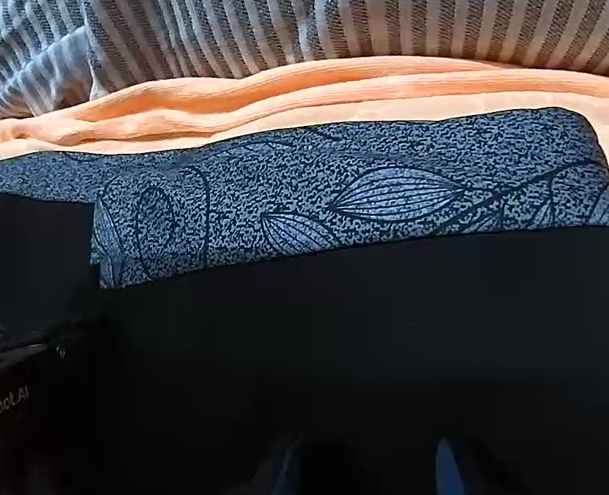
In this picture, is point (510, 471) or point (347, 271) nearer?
point (510, 471)

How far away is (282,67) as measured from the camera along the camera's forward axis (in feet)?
0.829

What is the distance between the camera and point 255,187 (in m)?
0.173

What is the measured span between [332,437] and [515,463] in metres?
0.057

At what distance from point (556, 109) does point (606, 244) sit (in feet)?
0.198

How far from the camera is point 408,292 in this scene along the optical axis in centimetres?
14.0

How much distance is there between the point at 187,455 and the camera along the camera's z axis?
5.75 inches

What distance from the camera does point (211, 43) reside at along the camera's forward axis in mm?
253

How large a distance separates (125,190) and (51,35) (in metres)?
0.170

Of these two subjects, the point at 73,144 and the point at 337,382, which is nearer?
the point at 337,382

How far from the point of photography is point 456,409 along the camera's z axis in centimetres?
11.9

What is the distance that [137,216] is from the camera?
19.3 centimetres

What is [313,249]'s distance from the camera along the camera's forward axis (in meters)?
0.159

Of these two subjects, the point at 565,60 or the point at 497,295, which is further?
the point at 565,60

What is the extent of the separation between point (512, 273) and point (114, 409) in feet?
0.519

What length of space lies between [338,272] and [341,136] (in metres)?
0.056

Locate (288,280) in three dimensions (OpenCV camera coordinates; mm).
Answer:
(-6, 12, 160)

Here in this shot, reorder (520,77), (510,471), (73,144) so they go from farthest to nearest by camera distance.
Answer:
(73,144)
(520,77)
(510,471)

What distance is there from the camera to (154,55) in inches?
10.48

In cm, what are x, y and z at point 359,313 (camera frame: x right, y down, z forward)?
(1.8, 2.1, 14.4)

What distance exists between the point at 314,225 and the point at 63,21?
0.248 meters

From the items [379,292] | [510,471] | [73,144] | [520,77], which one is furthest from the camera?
[73,144]

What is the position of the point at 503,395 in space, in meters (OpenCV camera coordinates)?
(0.057, 0.041, 0.115)
